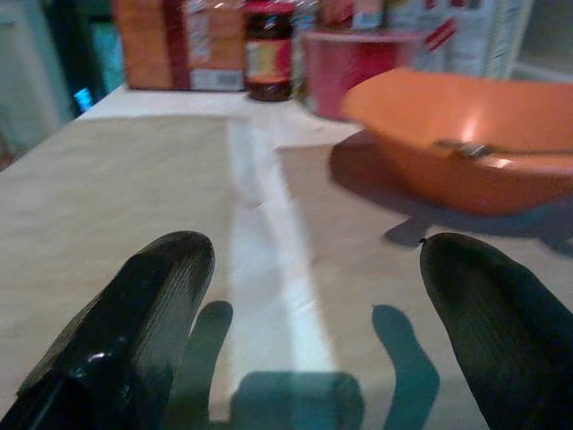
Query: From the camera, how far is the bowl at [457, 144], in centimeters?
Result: ~15.7 centimeters
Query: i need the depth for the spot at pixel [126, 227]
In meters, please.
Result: ~0.211 meters
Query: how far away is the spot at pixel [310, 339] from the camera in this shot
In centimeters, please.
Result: ~14.7 centimeters
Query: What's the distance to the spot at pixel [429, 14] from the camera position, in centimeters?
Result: ~42.6 centimeters
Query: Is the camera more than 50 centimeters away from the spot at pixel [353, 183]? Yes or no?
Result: no
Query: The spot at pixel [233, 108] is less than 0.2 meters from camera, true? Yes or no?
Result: no
